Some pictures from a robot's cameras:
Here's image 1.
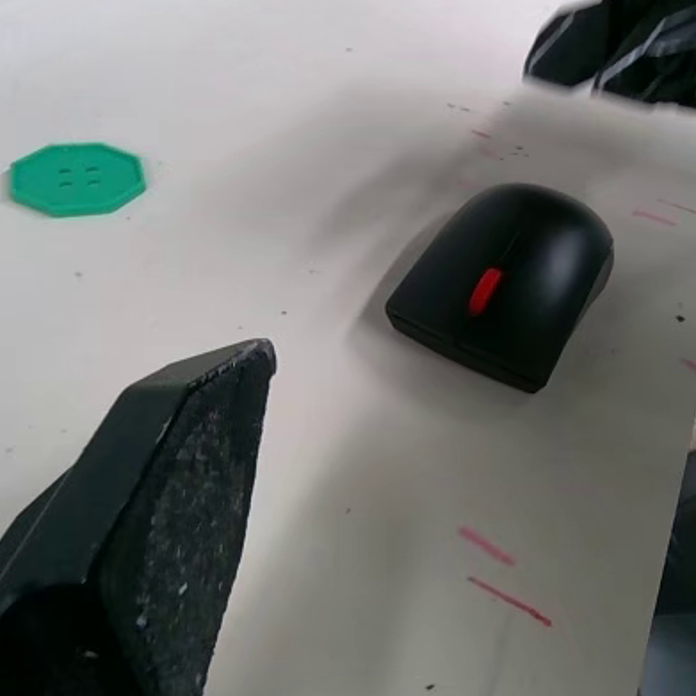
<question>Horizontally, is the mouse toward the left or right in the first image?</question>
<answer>right</answer>
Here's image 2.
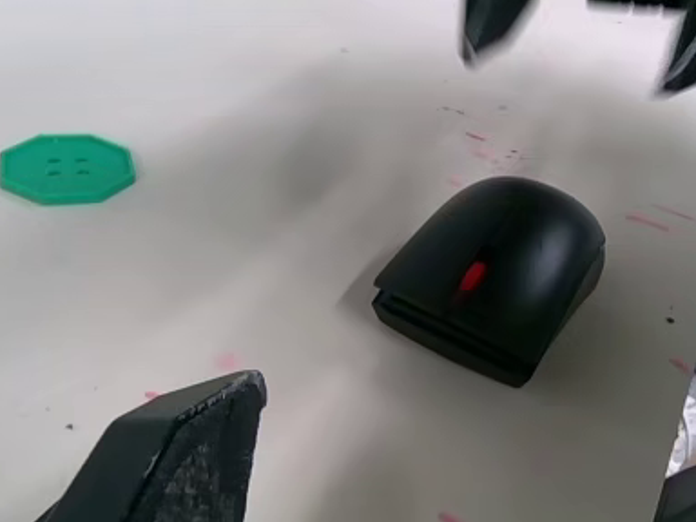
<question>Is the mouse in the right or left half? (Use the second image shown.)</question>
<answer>right</answer>
